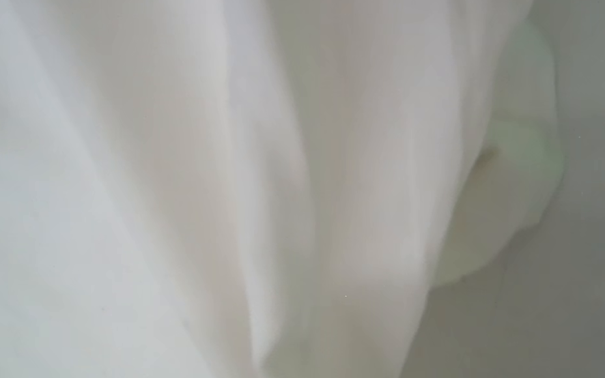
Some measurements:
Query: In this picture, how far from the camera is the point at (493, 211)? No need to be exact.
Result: 158 mm.
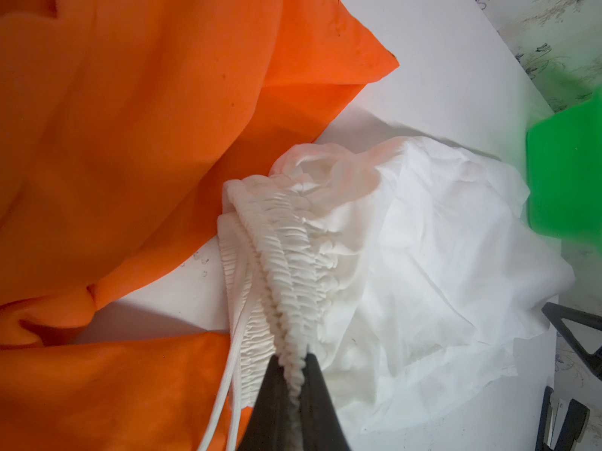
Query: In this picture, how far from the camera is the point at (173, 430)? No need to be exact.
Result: 130 mm.
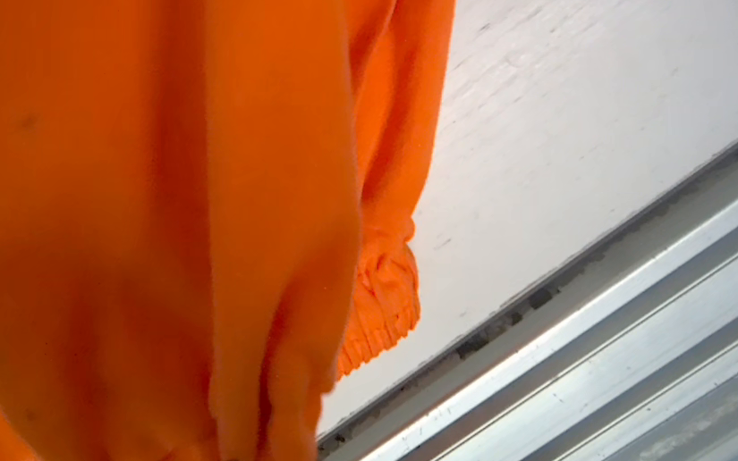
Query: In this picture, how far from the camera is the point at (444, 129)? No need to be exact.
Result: 188 mm.
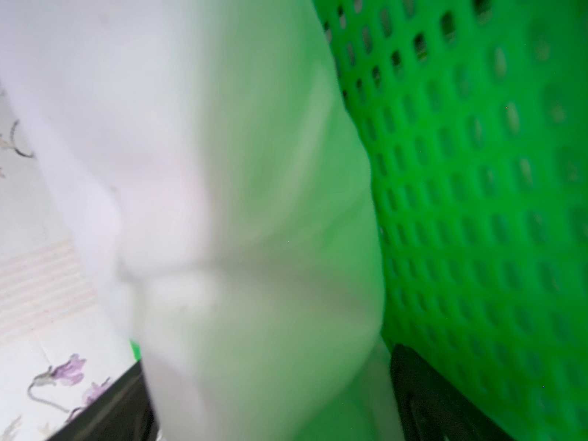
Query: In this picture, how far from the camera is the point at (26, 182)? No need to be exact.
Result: 119 mm.
